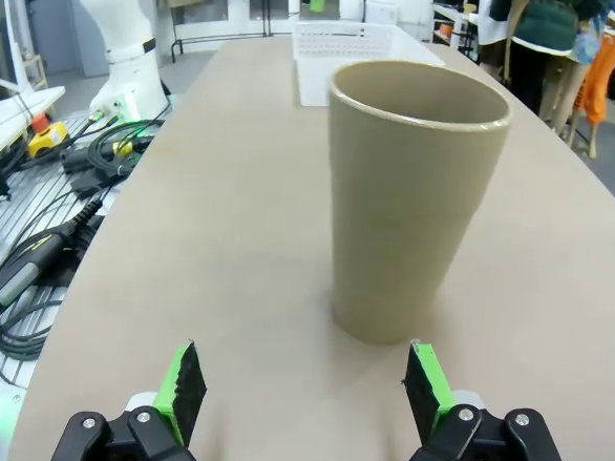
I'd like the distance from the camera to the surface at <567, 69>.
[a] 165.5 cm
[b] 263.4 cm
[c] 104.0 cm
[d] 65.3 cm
a
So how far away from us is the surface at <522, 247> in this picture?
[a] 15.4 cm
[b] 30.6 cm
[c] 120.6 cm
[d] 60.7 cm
b
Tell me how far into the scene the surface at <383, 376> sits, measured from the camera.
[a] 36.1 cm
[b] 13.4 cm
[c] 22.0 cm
c
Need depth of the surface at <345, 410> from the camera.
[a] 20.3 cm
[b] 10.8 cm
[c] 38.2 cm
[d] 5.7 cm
a
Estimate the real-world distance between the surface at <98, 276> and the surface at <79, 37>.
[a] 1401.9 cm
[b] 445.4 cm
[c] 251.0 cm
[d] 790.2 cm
b
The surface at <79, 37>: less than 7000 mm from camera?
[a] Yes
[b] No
a
